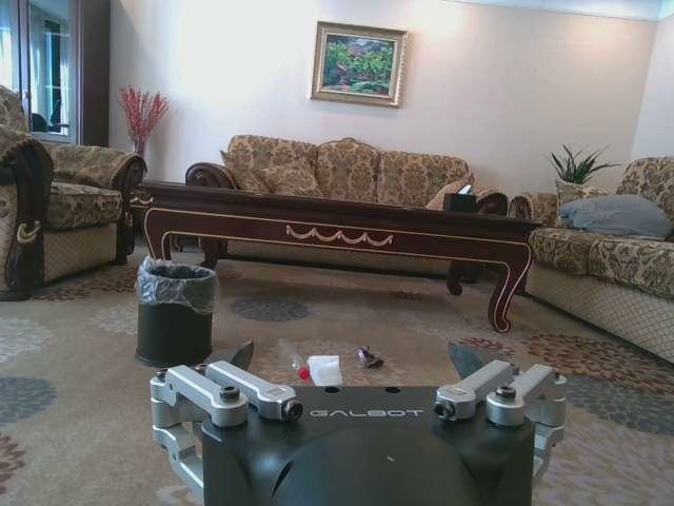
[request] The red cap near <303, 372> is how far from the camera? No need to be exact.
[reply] 115 centimeters
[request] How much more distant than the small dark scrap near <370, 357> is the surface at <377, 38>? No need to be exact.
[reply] 224 centimeters
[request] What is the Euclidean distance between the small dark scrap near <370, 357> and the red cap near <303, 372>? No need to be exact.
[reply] 27 centimeters
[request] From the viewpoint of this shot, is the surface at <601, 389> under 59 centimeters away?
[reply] no
